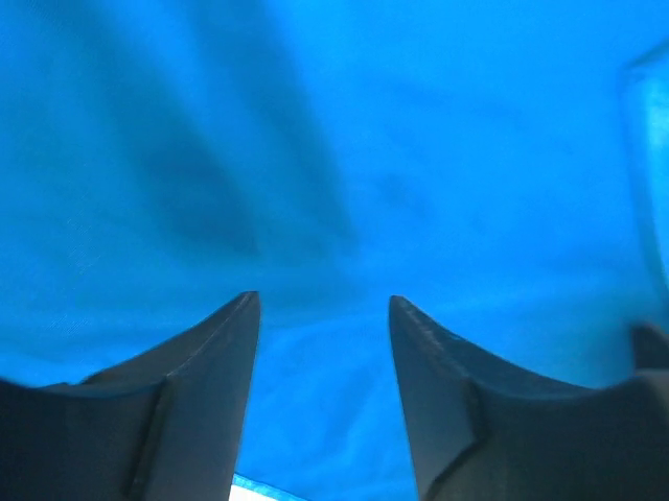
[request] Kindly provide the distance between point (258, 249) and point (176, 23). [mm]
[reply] 82 mm
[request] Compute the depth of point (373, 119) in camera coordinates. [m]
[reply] 0.145 m
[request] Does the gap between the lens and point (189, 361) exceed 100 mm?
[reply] no
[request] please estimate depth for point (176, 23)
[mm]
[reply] 121 mm
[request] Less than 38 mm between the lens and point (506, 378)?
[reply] no
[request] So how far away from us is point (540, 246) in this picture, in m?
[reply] 0.188 m
